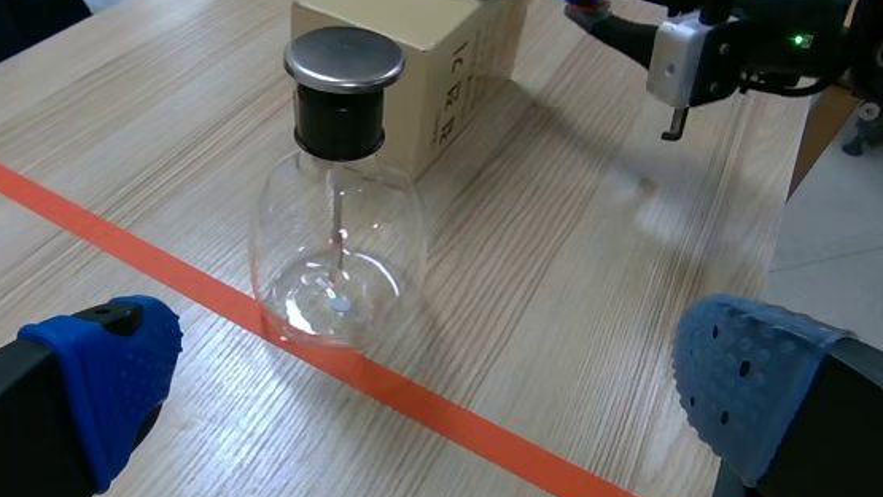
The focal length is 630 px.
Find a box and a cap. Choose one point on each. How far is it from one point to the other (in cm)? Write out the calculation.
Box: at (457, 39), depth ~ 38.6 cm
Cap: at (344, 69), depth ~ 24.6 cm
Gap in the image plane ~ 9.4 cm
Depth gap = 38.6 - 24.6 = 14.0 cm
Total distance = sqrt(gap in the image plane**2 + depth gap**2) = sqrt(9.4**2 + 14.0**2) = 16.9 cm
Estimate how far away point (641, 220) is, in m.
0.425
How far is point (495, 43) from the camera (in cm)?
45.6
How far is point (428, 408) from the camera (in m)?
0.325
